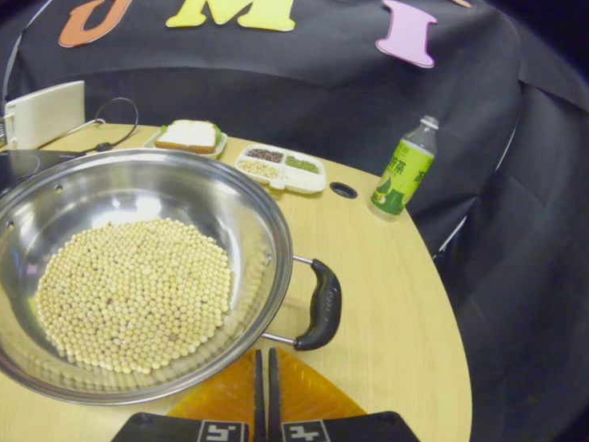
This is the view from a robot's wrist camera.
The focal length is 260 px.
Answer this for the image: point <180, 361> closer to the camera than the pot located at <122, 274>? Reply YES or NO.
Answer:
YES
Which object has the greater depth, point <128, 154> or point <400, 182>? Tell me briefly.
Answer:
That would be point <400, 182>.
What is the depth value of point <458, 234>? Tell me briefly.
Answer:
Close to 73.6 centimeters.
